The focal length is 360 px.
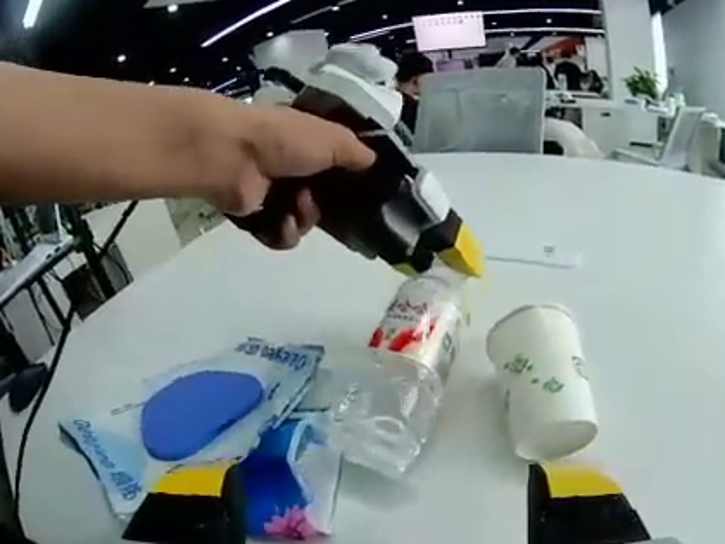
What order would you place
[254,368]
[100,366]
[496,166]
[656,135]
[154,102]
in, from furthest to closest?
[656,135], [496,166], [100,366], [254,368], [154,102]

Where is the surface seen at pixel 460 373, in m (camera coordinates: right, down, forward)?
(0.079, 0.082, 0.281)

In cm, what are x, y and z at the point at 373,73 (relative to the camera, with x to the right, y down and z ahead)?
(0.6, -13.5, 22.2)

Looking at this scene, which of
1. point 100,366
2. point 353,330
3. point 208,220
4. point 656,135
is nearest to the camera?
point 353,330

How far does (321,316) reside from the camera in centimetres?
39.6

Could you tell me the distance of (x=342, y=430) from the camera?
20.3 cm

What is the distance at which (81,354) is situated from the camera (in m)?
0.44

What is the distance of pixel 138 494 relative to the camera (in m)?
0.16

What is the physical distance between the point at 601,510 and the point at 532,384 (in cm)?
12.7

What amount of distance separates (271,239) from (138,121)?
11.0 cm

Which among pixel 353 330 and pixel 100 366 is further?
pixel 100 366

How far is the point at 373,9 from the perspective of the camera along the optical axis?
4.64m

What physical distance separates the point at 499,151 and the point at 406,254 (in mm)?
906

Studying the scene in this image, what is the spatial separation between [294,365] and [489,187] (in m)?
0.55

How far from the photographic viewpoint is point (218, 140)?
0.531 ft

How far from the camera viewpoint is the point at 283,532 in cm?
17.2

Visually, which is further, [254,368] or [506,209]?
[506,209]

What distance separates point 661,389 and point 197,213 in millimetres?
4306

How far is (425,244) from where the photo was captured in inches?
9.84

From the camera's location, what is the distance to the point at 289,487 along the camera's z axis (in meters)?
0.19

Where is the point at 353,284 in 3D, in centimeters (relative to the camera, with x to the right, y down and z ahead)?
(-1.1, 1.5, 44.5)

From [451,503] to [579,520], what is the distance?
146mm

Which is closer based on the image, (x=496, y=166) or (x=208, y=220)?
(x=496, y=166)
